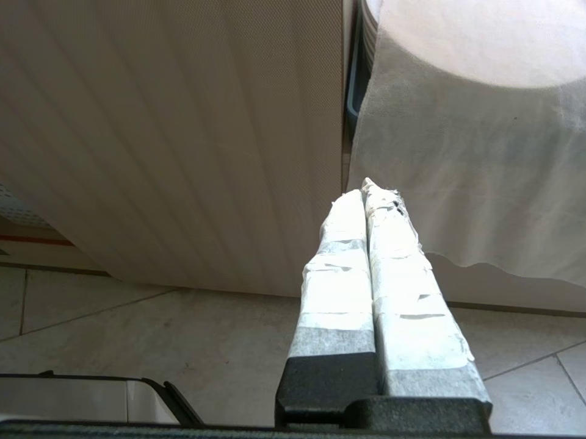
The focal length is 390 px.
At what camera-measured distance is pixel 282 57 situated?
0.259 meters

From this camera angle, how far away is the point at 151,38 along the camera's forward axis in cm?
26.6

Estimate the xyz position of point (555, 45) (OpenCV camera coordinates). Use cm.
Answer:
(22.8, -15.2, 31.5)

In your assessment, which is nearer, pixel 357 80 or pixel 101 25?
pixel 101 25

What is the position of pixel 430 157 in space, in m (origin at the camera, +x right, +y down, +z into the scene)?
(0.124, -0.057, 0.342)

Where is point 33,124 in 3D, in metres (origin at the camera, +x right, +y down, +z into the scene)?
(-0.234, -0.086, 0.373)

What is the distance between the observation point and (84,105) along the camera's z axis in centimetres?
33.7

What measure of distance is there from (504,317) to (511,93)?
0.504 metres

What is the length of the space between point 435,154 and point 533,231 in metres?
0.172

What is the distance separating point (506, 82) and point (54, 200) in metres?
0.514

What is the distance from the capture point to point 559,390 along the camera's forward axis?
58.7 cm

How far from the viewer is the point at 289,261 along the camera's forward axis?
553mm

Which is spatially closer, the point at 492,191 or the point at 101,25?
the point at 101,25

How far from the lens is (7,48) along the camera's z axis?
29.8cm

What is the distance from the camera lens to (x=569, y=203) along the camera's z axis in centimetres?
36.2

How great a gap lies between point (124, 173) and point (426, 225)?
329 mm

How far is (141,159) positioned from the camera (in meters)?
0.393

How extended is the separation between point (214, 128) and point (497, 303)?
547 millimetres

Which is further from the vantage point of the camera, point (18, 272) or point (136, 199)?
point (18, 272)

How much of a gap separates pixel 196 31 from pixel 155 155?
15.7 centimetres

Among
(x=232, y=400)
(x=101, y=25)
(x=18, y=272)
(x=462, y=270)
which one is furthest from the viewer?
(x=18, y=272)

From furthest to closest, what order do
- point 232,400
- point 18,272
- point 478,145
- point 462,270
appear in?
point 18,272, point 232,400, point 462,270, point 478,145

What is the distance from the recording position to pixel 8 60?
30.7 centimetres
